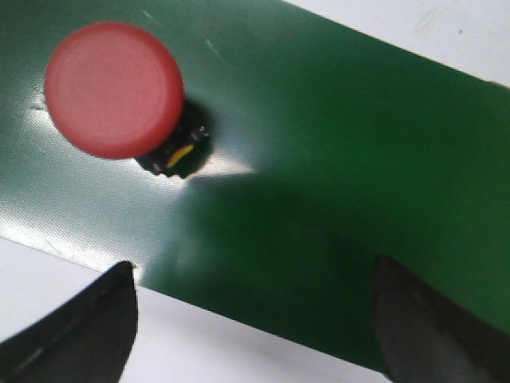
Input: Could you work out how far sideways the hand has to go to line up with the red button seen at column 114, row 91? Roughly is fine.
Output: That's 0.04 metres left.
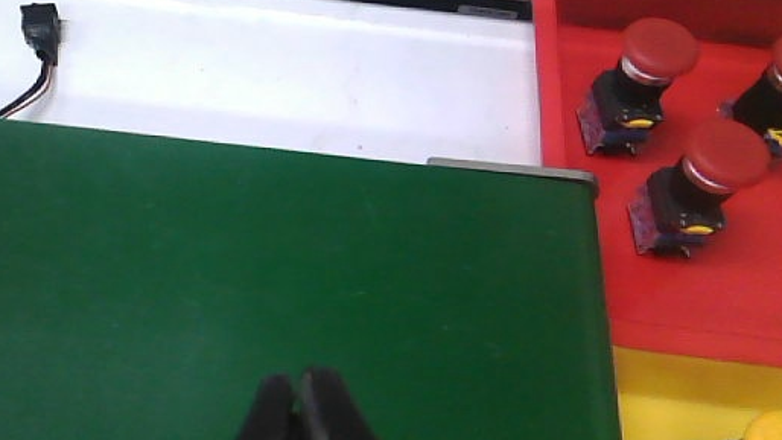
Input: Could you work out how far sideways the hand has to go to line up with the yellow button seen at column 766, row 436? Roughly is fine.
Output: That's 0.17 metres right.
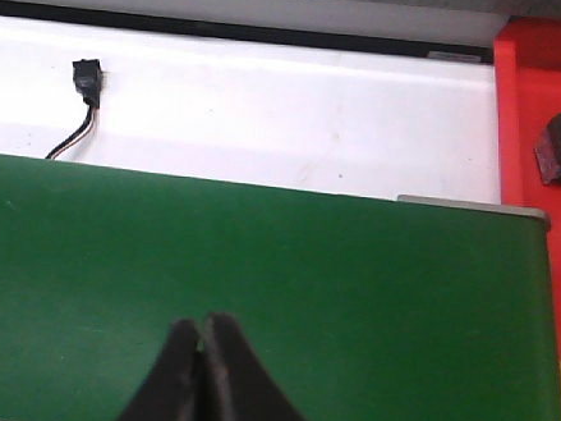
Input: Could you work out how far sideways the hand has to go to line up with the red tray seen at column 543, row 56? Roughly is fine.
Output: That's 0.24 metres right.
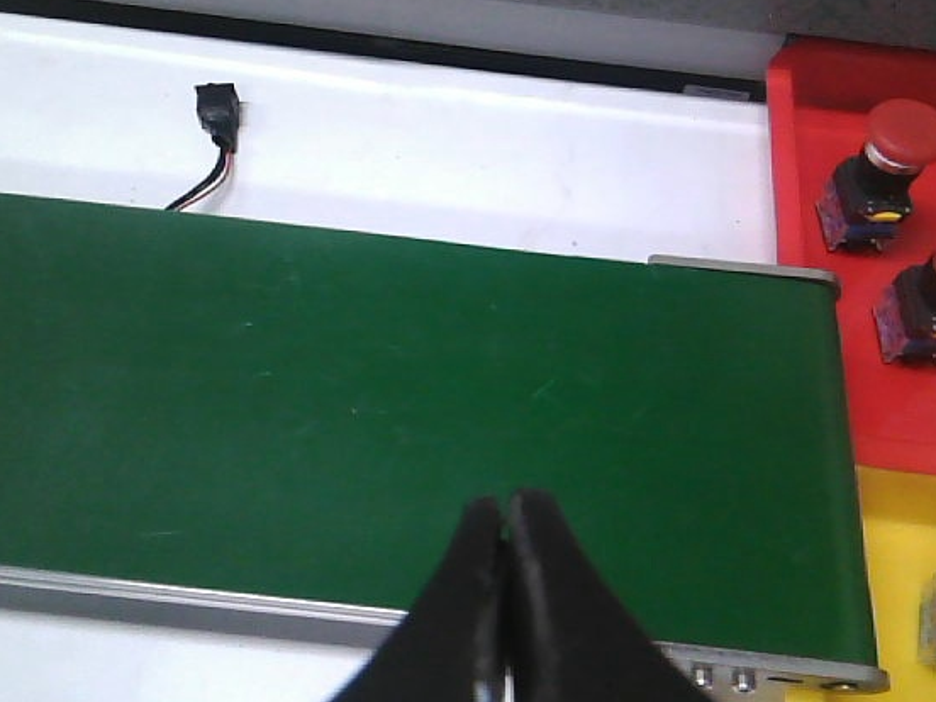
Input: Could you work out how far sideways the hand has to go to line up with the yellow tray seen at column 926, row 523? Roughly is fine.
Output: That's 0.17 metres right.
